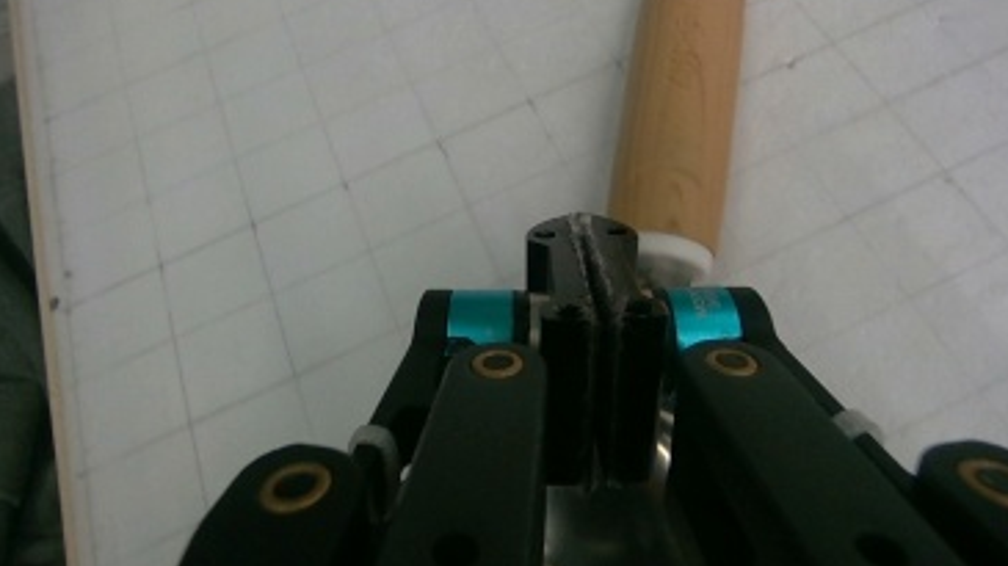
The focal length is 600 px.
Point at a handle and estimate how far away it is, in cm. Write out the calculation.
Pixel: (680, 81)
Opposite edges: (629, 90), (736, 102)
Size in pixels = √((736 − 629)² + (102 − 90)²) = 108 px
Physical size ≈ 2.2 cm
Depth = focal length × physical size / size in pixels = 600 × 2.2 / 108 = 12.2 cm
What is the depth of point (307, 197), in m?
0.14
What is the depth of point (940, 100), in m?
0.13
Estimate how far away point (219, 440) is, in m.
0.12
